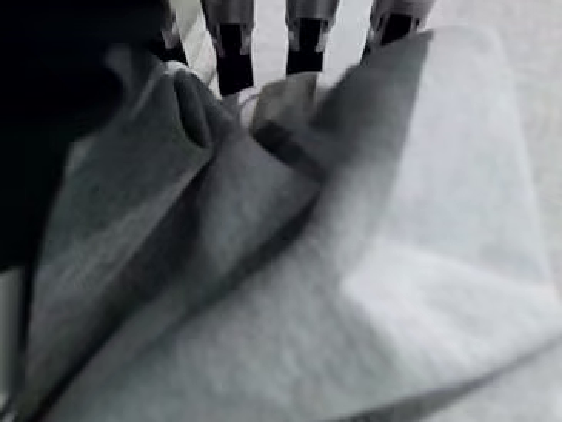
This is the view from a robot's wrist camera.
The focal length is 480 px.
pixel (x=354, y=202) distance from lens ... 110 millimetres
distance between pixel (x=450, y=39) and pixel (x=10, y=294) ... 134 millimetres
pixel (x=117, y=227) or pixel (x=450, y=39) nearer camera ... pixel (x=117, y=227)
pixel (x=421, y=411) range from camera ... 107 millimetres
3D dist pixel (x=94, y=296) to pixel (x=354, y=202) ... 62 millimetres
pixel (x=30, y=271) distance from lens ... 67 millimetres
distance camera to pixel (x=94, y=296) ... 108 millimetres
